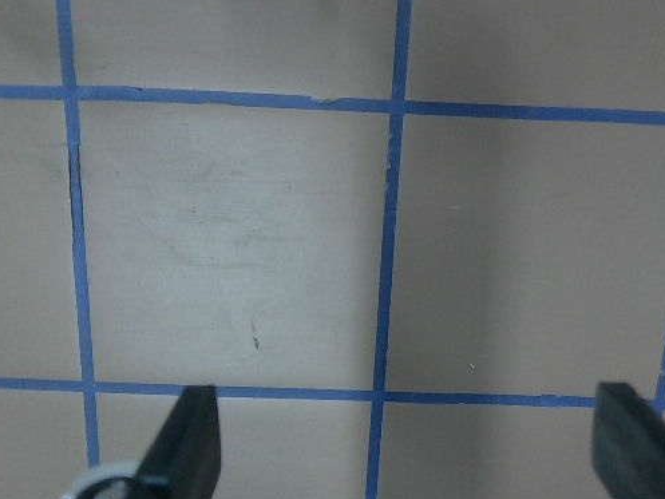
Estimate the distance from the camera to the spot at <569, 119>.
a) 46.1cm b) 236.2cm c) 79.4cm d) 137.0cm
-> a) 46.1cm
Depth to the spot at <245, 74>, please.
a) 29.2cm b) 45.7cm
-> b) 45.7cm
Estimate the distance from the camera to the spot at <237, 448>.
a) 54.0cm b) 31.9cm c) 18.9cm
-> a) 54.0cm
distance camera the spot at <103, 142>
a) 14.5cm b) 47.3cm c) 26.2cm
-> b) 47.3cm
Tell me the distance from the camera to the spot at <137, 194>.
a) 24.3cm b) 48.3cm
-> b) 48.3cm
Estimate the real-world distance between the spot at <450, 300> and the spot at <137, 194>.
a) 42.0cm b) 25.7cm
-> b) 25.7cm
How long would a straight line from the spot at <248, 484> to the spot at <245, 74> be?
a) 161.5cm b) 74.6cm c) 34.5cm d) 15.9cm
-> c) 34.5cm
